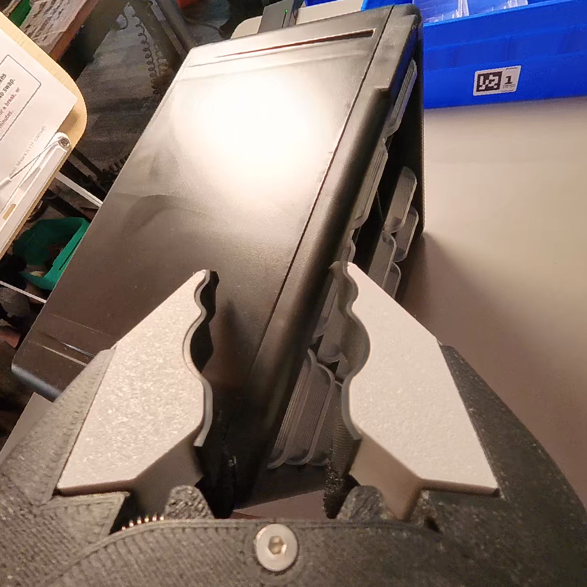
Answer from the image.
From the surface at column 83, row 25 to the surface at column 165, row 289 it is 191.3 centimeters.
Between the surface at column 454, row 245 and the surface at column 159, row 43, the distance is 250.7 centimeters.
The surface at column 454, row 245 and the surface at column 309, row 120 differ in depth, and the closer of them is the surface at column 309, row 120.
